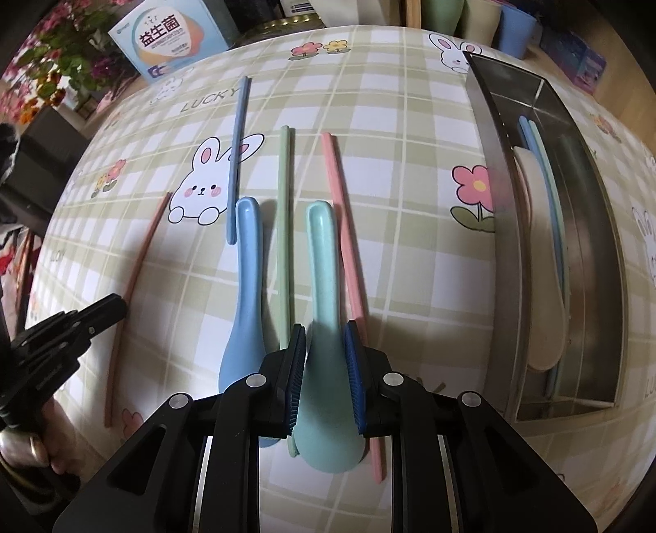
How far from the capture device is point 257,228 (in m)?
0.149

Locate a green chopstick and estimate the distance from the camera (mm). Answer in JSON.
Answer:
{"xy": [283, 229], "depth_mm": 155}

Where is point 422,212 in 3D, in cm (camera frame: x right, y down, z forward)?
(6.0, -3.6, 14.2)

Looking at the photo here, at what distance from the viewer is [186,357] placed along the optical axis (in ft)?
0.472

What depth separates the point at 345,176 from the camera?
15.9 centimetres

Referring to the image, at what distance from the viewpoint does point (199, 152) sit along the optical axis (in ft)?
0.656

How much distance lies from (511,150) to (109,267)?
0.336 meters

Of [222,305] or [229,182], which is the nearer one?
[222,305]

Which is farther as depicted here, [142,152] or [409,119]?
[142,152]

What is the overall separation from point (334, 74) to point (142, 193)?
234mm

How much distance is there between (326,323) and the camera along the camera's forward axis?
13.1 centimetres

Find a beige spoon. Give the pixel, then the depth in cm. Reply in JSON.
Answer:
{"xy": [540, 254], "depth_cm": 11.4}

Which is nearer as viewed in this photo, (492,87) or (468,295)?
(468,295)

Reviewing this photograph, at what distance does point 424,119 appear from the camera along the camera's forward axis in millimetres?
164

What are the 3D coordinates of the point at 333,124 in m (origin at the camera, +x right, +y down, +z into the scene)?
(0.008, -0.117, 0.177)

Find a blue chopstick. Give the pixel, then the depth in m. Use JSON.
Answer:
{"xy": [238, 156], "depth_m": 0.185}

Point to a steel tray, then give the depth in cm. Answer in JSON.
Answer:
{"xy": [509, 232], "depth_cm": 10.3}

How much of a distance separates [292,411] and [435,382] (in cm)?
8.3

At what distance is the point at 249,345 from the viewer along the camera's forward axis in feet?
0.427

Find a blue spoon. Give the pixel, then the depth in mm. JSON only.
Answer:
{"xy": [244, 282], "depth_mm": 143}

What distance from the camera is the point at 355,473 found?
4.18 inches

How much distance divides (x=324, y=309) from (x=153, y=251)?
0.152 m

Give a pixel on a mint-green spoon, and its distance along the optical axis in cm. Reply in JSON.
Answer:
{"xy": [323, 262], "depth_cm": 13.7}
